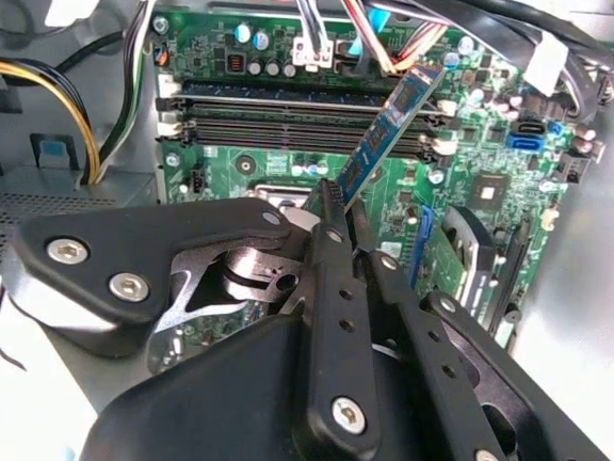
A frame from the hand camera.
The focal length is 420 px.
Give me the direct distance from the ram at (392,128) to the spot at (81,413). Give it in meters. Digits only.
0.129
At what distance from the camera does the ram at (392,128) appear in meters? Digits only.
0.154
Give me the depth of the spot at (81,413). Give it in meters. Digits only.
0.065
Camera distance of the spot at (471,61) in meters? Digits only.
0.222
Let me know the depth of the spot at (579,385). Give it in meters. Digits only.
0.241
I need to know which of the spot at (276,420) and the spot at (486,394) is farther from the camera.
spot at (486,394)
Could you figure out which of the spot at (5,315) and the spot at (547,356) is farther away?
spot at (547,356)
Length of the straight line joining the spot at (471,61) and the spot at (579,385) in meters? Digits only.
0.192
